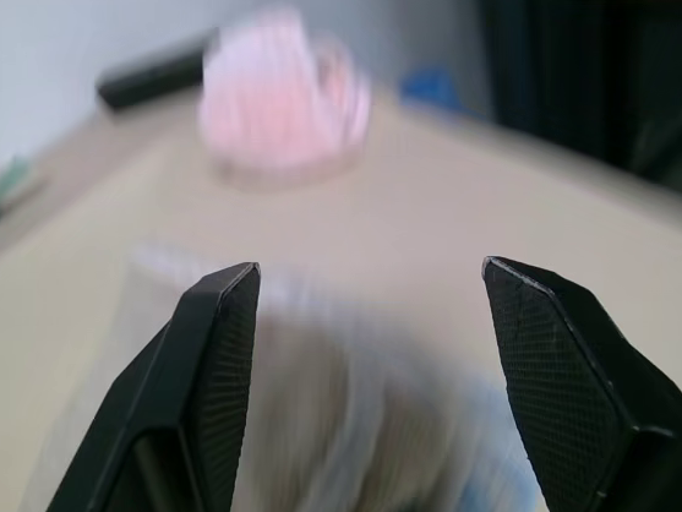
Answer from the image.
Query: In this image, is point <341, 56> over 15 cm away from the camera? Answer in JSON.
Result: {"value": true}
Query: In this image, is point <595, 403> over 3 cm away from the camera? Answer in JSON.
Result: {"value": true}
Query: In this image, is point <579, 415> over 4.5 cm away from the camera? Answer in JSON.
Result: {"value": true}
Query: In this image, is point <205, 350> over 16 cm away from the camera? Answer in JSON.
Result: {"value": false}
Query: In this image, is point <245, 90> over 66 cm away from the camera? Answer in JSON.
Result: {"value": false}
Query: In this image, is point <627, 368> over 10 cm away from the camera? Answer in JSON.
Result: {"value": false}
